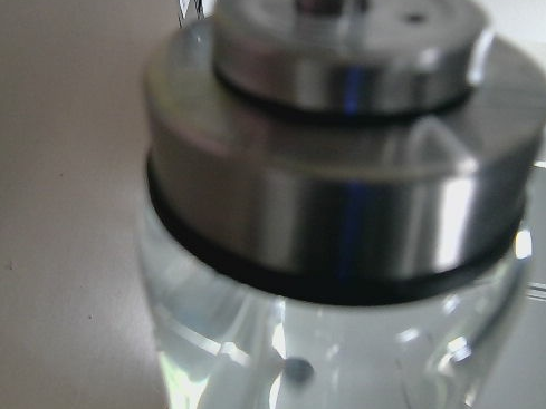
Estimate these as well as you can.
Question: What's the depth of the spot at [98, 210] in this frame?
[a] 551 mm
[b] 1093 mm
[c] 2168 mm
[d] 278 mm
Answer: [a] 551 mm

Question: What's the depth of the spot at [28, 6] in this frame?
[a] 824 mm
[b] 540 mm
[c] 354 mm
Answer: [c] 354 mm

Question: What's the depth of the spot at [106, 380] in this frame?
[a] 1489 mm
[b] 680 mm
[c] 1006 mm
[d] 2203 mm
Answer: [b] 680 mm

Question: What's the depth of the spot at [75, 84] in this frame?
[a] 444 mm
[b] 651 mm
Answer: [a] 444 mm

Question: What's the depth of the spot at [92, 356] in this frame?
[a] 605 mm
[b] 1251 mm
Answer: [a] 605 mm

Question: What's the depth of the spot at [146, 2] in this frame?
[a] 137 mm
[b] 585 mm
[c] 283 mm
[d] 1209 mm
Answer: [b] 585 mm

